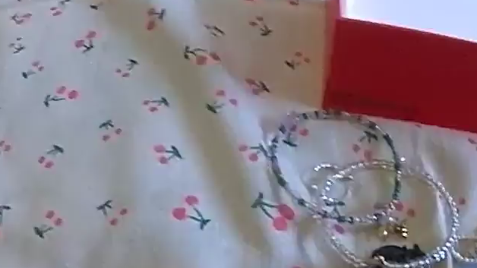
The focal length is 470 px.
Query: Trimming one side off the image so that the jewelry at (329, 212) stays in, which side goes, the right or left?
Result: Left
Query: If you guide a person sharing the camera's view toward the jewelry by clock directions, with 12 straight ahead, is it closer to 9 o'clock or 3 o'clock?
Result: 3 o'clock
